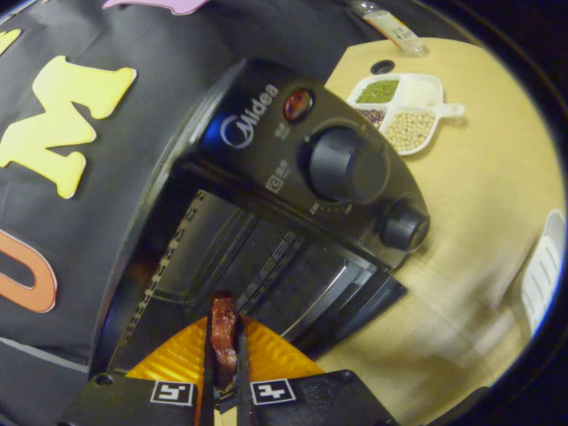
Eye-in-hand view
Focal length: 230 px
the black toaster oven at (290, 158) z distance from camera: 9 centimetres
depth at the spot at (52, 281): 35 centimetres
shallower of the spot at (93, 114) and the spot at (133, 238): The spot at (133, 238)
the black booth wall at (47, 216) camera depth: 34 centimetres
real distance the black booth wall at (47, 216) to the black toaster oven at (290, 158): 62 centimetres
